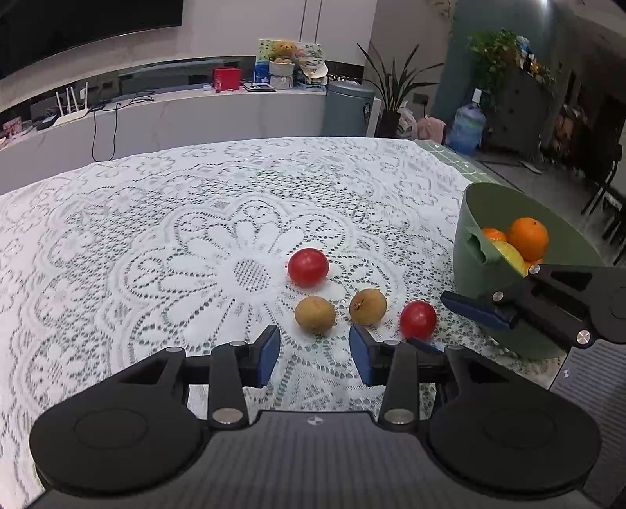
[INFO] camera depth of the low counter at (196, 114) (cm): 122.7
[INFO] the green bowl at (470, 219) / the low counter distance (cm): 143.0
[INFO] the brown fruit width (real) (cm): 2.8
